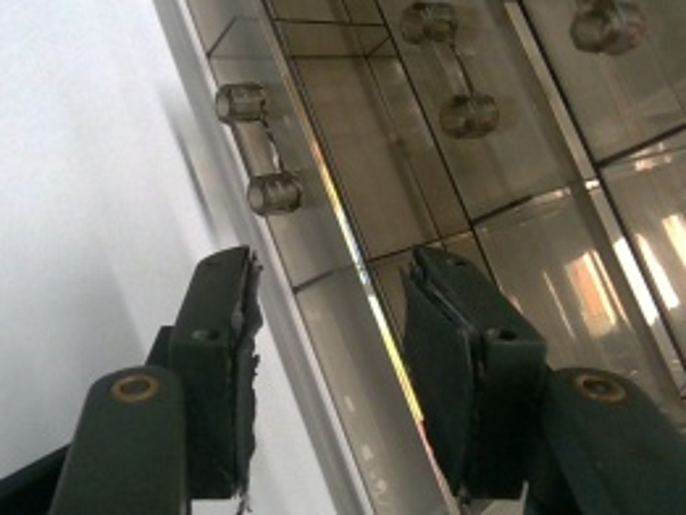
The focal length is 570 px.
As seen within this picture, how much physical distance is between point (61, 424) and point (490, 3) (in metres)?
0.134

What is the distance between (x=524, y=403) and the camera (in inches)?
2.94

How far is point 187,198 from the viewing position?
14.9cm

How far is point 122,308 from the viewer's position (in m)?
0.129

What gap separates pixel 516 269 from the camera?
14.7cm

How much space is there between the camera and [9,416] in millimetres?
109

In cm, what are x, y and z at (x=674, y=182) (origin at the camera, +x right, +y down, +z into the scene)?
(6.5, -1.5, 12.0)

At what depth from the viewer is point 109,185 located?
0.449 feet

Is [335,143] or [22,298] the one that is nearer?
[22,298]

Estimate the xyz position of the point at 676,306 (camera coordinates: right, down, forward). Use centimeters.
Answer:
(6.8, 1.0, 12.5)

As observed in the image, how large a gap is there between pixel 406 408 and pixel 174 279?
0.256ft

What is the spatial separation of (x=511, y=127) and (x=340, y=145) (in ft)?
0.206

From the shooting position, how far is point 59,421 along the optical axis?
4.48 inches

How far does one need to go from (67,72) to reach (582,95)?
0.400 feet

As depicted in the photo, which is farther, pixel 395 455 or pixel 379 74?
pixel 379 74

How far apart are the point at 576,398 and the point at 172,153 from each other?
0.387 feet

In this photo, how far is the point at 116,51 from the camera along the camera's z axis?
149mm

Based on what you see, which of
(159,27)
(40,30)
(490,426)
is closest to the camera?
(490,426)

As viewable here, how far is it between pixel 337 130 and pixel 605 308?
0.097m

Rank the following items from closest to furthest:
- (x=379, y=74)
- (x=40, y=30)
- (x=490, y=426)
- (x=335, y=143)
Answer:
(x=490, y=426) < (x=40, y=30) < (x=335, y=143) < (x=379, y=74)

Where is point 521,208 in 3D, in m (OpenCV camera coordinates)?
(0.042, -0.012, 0.143)

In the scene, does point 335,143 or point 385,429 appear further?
point 335,143

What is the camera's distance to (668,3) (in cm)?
11.3
